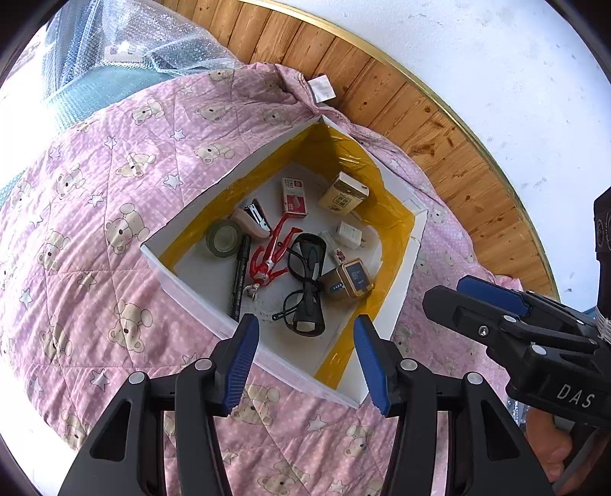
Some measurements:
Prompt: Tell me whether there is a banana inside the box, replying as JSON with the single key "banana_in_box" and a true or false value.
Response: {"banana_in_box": false}

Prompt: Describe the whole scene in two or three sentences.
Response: An open white box with yellow-orange tape on its inner sides sits on a pink quilted blanket printed with bears and stars. Inside are a pair of dark glasses, a red-handled tool, a green ring and several small packets and boxes. Black gripper parts with blue tips reach in from the bottom and right, and wood paneling and a pale wall are behind.

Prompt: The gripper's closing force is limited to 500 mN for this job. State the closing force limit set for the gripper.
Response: 500 mN

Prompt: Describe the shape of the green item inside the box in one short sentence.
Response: It is round and ring-like, similar to a roll of tape.

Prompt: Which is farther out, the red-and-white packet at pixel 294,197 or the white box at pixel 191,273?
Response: the red-and-white packet

